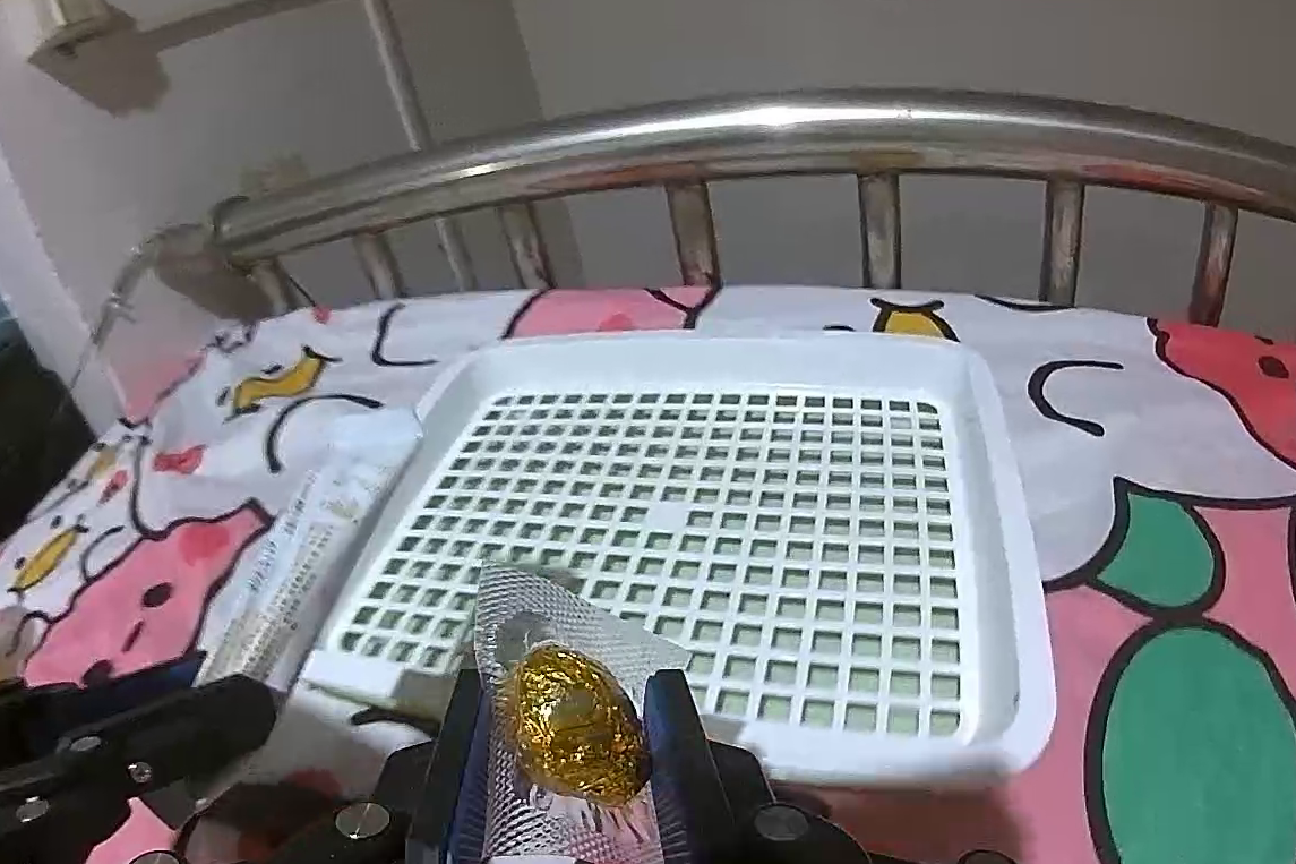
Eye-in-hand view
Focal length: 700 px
In relation to the white slotted tray near (804,507), is the gold candy near (577,733) right or left in the image?
Answer: left
From where the camera sits, is the white slotted tray near (804,507) farther or closer than the gold candy near (577,733)?
Answer: farther
Which way does the gold candy near (577,733) have to go in the picture to reach the white slotted tray near (804,507)? Up or down?
Answer: up
